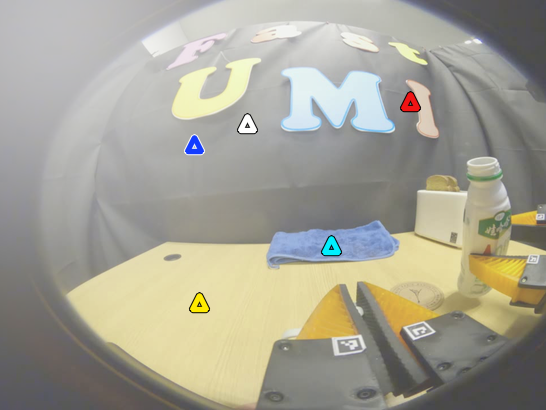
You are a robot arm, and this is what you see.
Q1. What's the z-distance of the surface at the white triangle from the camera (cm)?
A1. About 53.5cm

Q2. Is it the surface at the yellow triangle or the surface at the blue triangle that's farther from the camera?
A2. The surface at the blue triangle

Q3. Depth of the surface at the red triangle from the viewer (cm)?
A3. About 44.7cm

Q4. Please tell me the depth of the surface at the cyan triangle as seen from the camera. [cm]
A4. About 44.2cm

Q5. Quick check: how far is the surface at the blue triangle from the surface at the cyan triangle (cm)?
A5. About 56.6cm

